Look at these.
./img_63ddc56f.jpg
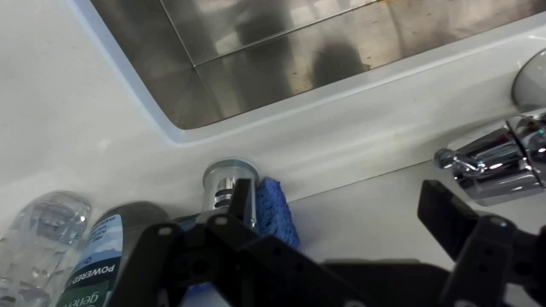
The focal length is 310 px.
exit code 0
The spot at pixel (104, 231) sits 24.3 centimeters from the camera.
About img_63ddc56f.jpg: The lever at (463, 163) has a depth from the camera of 19.5 centimeters.
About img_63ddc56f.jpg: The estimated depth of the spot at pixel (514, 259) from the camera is 11.2 centimeters.
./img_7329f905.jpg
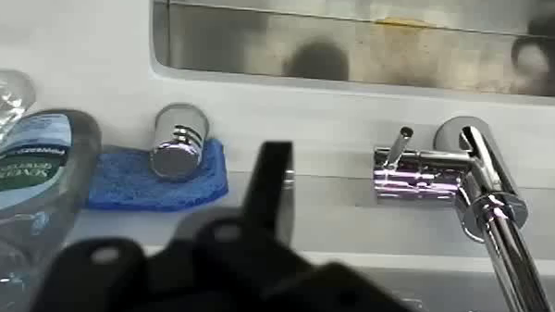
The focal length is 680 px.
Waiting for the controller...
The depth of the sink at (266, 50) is 64.2 centimeters.
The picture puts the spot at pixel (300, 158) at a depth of 61.8 centimeters.
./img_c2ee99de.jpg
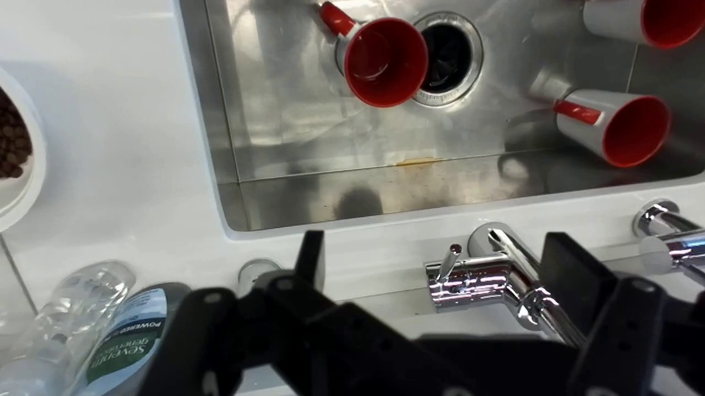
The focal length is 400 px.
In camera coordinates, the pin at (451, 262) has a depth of 33.2 centimeters.
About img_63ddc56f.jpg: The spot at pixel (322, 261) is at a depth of 23.4 centimeters.
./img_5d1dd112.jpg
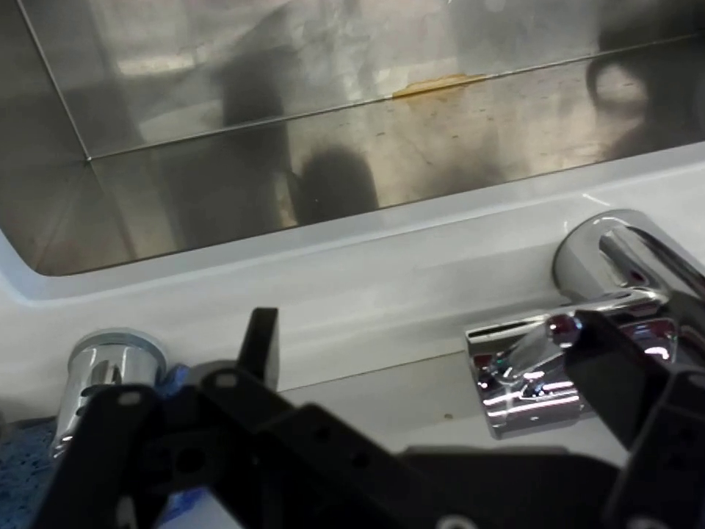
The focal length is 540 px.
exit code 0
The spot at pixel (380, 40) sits 37.3 centimeters from the camera.
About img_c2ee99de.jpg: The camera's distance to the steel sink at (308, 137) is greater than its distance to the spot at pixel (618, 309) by 44.8 centimeters.
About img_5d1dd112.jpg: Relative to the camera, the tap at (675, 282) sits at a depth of 23.5 centimeters.
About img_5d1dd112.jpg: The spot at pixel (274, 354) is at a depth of 14.4 centimeters.
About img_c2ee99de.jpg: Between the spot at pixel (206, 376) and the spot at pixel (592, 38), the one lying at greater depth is the spot at pixel (592, 38).
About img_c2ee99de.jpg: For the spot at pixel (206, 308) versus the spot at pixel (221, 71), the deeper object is the spot at pixel (221, 71).
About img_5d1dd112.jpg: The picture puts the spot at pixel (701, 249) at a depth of 30.1 centimeters.
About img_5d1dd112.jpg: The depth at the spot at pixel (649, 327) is 22.1 centimeters.
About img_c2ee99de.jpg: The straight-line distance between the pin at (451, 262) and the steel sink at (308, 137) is 29.1 centimeters.
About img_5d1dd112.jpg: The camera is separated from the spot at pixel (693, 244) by 29.8 centimeters.
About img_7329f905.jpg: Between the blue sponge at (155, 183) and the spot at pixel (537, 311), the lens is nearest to the spot at pixel (537, 311).
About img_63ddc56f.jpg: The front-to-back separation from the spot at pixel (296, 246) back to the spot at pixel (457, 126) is 3.7 centimeters.
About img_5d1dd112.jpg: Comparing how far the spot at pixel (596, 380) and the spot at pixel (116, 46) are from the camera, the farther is the spot at pixel (116, 46).
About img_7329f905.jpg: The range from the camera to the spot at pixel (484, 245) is 56.7 centimeters.
